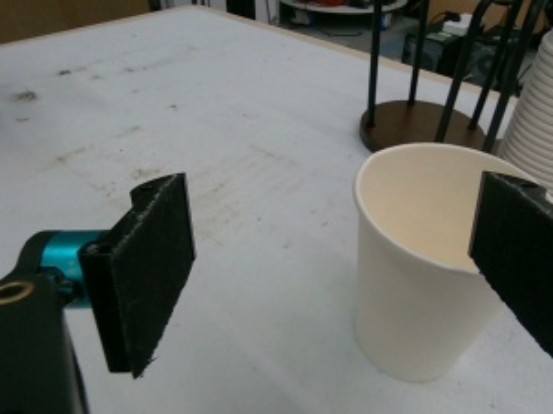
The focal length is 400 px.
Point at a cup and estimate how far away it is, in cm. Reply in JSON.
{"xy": [427, 303], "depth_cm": 14.0}
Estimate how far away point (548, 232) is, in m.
0.07
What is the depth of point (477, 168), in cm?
16.7
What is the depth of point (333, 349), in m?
0.20
